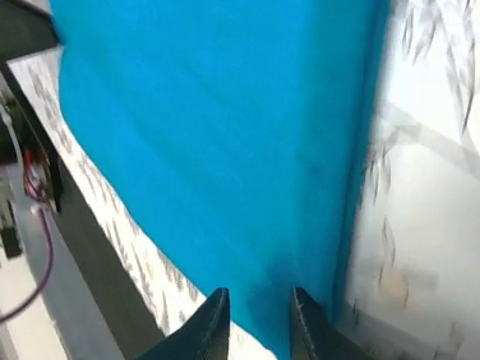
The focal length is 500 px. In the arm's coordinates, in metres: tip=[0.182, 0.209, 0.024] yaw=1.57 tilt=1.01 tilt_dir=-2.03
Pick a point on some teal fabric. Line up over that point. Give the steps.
Teal fabric: pixel (221, 41)
Going straight down, the gripper lands at: (284, 287)
Error right in the picture ≈ -0.028 m
Error up in the picture ≈ 0.069 m
Picture right, in the arm's axes = (cos(yaw), sin(yaw)) = (cos(1.57), sin(1.57)) = (0.001, 1.000)
Picture up, in the arm's axes = (-sin(yaw), cos(yaw)) = (-1.000, 0.001)
Move = error right × picture right + error up × picture up = -0.028 × (0.001, 1.000) + 0.069 × (-1.000, 0.001) = (-0.069, -0.028) m
New position = tip + move = (0.182, 0.209) + (-0.069, -0.028) = (0.113, 0.181) m
Distance to move = √((-0.069)² + (-0.028)²) = 0.074 m
Already lined up (within 0.02 m)? 0.074 ≥ 0.02, so no
